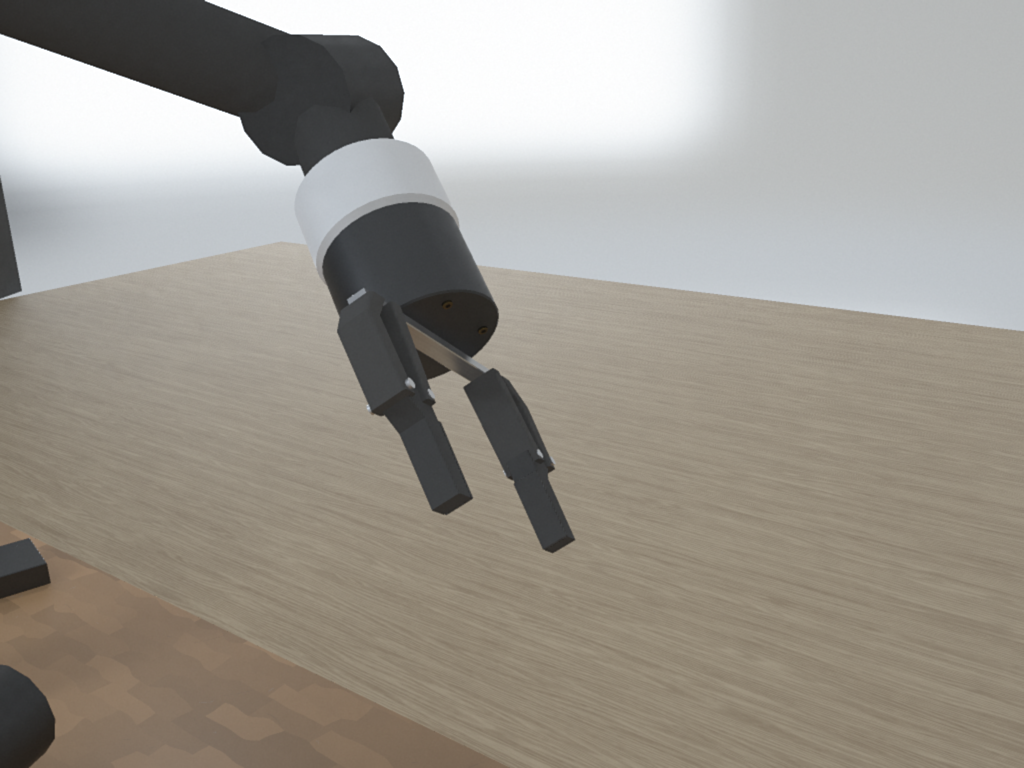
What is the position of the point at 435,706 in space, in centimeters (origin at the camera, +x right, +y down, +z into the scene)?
(-14.7, 61.8, 192.2)

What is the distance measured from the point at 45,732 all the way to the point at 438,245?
1.232 feet

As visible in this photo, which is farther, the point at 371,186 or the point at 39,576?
the point at 39,576

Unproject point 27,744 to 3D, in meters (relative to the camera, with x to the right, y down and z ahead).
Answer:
(-0.273, 0.203, 0.565)

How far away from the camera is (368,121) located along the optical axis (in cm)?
50.4

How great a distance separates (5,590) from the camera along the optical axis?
3.229 feet

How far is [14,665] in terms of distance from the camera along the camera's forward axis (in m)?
0.873

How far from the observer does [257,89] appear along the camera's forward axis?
0.508 m

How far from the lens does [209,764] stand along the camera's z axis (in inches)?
29.16

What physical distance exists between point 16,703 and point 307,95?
0.375 metres

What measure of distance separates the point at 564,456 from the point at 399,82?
256.9 cm

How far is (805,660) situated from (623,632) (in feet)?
1.229

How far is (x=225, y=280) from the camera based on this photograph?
5.779 metres

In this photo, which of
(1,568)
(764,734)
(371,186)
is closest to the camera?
(371,186)

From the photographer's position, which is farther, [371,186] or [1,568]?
[1,568]

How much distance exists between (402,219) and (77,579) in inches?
28.94

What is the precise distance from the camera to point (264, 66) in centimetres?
50.5

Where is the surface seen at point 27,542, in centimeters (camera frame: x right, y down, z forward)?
(-50.6, 16.5, 104.7)

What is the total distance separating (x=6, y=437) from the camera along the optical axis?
3.418m

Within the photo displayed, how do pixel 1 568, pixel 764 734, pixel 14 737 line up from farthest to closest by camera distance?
pixel 764 734 > pixel 1 568 > pixel 14 737

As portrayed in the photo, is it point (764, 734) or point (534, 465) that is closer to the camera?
point (534, 465)

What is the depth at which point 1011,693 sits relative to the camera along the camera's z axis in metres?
1.901

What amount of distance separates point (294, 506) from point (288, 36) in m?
2.417
